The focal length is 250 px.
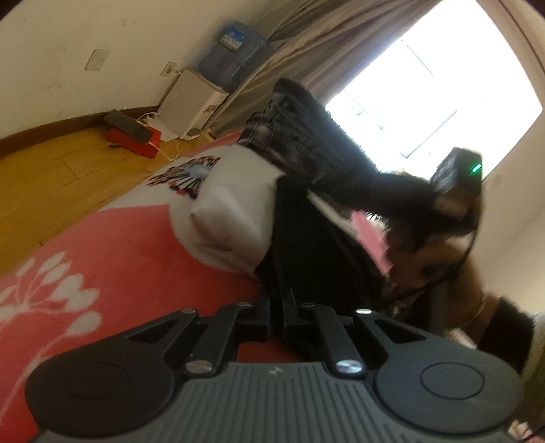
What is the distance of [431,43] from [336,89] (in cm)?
219.1

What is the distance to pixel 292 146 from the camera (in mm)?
401

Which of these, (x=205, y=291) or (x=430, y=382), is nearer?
(x=430, y=382)

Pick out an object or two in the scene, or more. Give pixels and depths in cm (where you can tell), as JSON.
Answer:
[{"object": "red blanket", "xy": [112, 245], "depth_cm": 13.1}, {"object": "red box", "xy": [135, 138], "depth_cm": 89.8}, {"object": "wooden floor", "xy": [51, 170]}, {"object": "black garment", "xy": [307, 245]}, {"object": "folded white garment", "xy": [235, 211], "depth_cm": 18.2}, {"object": "bright window", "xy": [443, 85]}]

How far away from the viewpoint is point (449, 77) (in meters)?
2.11

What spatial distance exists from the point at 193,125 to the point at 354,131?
2211 millimetres

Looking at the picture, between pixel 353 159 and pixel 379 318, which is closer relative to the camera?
pixel 379 318

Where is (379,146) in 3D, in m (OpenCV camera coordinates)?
(1.334, -1.114, 2.879)

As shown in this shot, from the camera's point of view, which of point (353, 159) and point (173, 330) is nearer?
point (173, 330)

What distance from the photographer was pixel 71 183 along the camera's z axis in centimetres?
62.5

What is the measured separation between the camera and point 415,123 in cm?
263.7

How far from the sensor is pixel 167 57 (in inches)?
35.37

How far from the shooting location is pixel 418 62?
86.86 inches

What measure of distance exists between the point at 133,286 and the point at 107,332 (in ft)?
0.11

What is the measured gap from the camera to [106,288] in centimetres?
11.0

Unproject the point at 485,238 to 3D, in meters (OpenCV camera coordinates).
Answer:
(1.743, 0.027, 1.551)

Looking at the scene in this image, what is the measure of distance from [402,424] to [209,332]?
0.206 ft

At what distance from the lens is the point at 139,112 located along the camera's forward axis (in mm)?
1075
